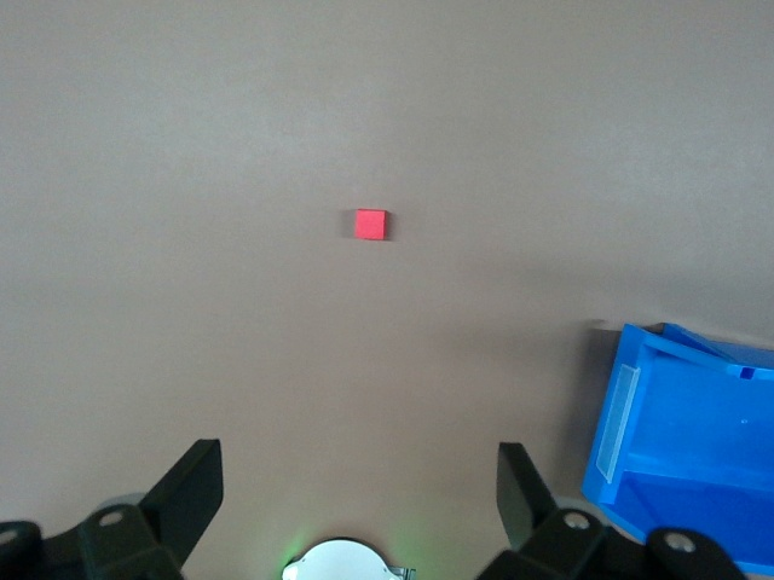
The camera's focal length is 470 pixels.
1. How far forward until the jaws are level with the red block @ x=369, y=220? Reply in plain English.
Ignoring sideways offset, the red block @ x=369, y=220 is ahead of the fingertips along the gripper's axis by 41.8 cm.
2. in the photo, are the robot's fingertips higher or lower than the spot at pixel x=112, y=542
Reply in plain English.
The robot's fingertips are higher in the photo.
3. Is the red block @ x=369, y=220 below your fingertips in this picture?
No.
